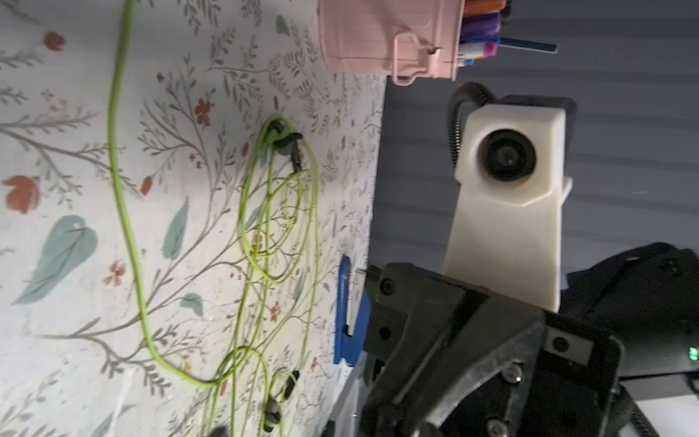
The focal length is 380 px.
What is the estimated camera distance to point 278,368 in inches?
13.77

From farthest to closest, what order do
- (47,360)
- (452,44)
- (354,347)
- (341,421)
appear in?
(341,421)
(354,347)
(452,44)
(47,360)

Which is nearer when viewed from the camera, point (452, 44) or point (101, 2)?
point (101, 2)

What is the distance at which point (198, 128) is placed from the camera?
0.192 m

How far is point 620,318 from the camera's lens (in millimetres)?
197

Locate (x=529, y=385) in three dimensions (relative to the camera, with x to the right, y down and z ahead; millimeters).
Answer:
(65, 57, 146)

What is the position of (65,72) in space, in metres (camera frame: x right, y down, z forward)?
(-0.095, -0.046, 0.122)

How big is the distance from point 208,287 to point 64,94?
0.413ft

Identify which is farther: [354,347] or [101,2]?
[354,347]

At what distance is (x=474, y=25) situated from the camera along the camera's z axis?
0.305 meters

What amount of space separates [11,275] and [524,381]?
6.91 inches

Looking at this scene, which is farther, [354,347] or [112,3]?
[354,347]

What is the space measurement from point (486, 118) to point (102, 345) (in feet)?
0.569

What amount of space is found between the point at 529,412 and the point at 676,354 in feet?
0.278

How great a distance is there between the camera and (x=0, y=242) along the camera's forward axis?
4.28 inches

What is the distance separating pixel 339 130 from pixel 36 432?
354 mm

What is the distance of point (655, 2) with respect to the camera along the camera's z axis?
57.9 cm

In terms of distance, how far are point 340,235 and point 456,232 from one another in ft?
1.057

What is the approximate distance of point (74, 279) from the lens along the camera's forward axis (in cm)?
13.5

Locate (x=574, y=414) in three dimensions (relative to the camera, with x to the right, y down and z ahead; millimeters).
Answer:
(82, 68, 148)

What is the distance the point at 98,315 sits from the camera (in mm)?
148

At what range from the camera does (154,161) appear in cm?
16.6

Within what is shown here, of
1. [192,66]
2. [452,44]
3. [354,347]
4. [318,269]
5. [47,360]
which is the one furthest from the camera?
[354,347]
